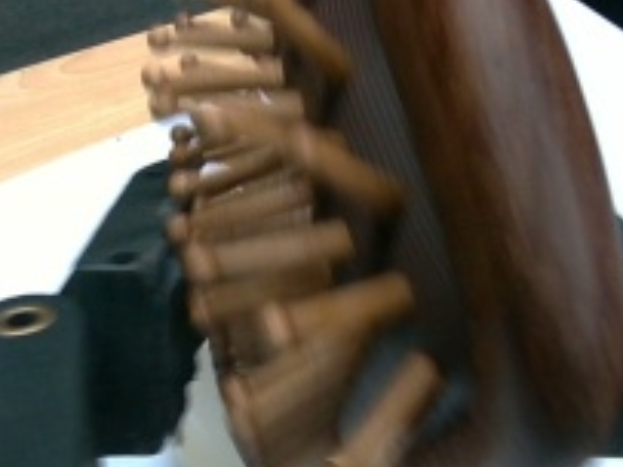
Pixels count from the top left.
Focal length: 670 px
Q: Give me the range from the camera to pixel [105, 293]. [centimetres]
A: approx. 8 centimeters
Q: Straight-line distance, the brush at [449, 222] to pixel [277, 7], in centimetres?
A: approx. 4 centimeters
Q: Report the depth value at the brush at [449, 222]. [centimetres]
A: approx. 7 centimeters
